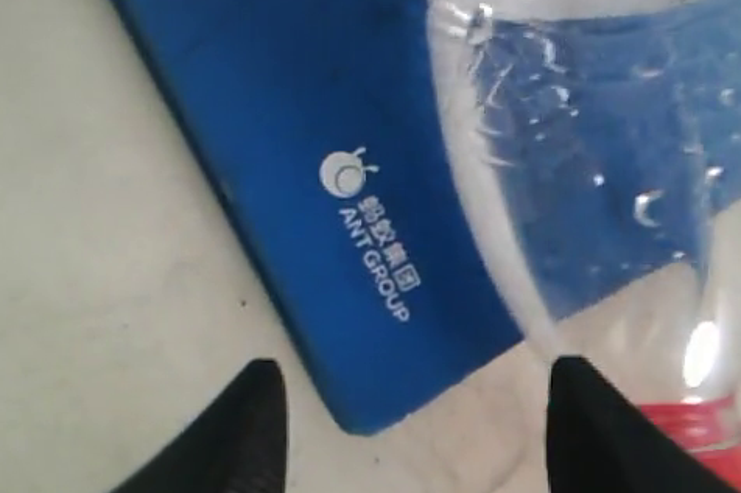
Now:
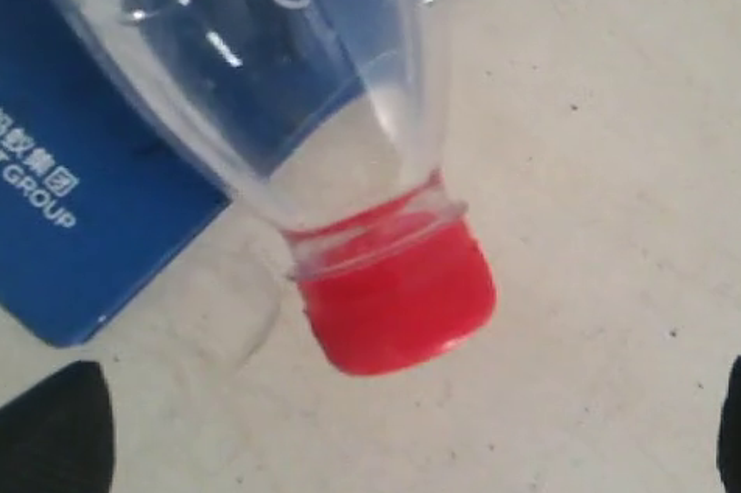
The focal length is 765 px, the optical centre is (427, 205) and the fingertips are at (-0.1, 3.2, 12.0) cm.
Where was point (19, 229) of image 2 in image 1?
[361, 310]
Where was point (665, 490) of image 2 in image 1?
out of view
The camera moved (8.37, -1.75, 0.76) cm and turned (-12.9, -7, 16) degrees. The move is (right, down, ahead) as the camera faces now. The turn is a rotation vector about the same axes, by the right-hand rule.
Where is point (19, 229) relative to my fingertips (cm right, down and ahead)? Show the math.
Same point in image 1: (361, 310)
Lens distortion: small
With the camera's turn undone = (361, 310) rotated by (12.9, 7, -16) degrees = (461, 140)
Disparity in x = 461 - 19 = 442 px
Pixels from centre = 461 - 427 = 34 px
Depth = (focal length * move right - pixels from centre * move ahead) / disparity = (765 * 8.37 - 34 * 0.76) / 442 = (6403.05 - 25.84) / 442 = 6377.21 / 442 = 14.4 cm
Right of the camera = (x - centre x) * depth / focal length = (19 - 427) * 14.4 / 765 = -7.7 cm
Down from the camera = (y - centre y) * depth / focal length = (229 - 205) * 14.4 / 765 = 0.5 cm
Offset = (right, down, depth) - fingertips = (-7.7, 0.5, 14.4) - (-0.1, 3.2, 12.0) = (-7.6, -2.7, 2.4) cm
Between the fingers? no
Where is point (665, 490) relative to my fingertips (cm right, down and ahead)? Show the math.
Same point in image 1: out of view, so can't triangulate
Depth by eye: about 17.8 cm
Right of the camera = (x - centre x) * depth / focal length = (665 - 427) * 17.8 / 765 = 5.5 cm
Down from the camera = (y - centre y) * depth / focal length = (490 - 205) * 17.8 / 765 = 6.6 cm
Offset = (right, down, depth) - fingertips = (5.5, 6.6, 17.8) - (-0.1, 3.2, 12.0) = (5.6, 3.4, 5.8) cm
Between the fingers? no
